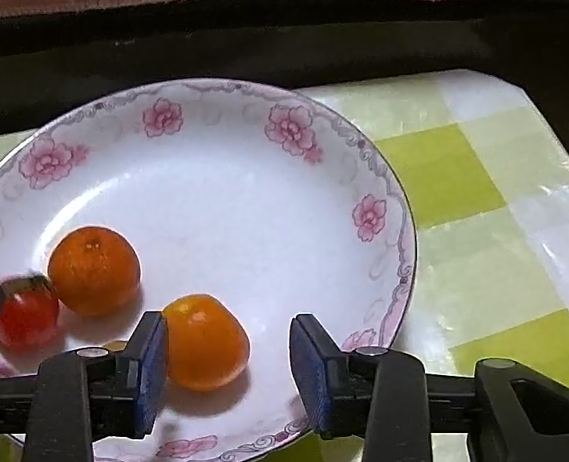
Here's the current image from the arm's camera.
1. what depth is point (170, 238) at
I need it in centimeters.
24.6 centimeters.
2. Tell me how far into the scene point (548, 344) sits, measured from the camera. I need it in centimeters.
21.1 centimeters.
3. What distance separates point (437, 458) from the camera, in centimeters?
18.0 centimeters.
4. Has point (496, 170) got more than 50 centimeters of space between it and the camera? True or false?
False.
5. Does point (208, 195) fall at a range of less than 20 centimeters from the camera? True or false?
False.
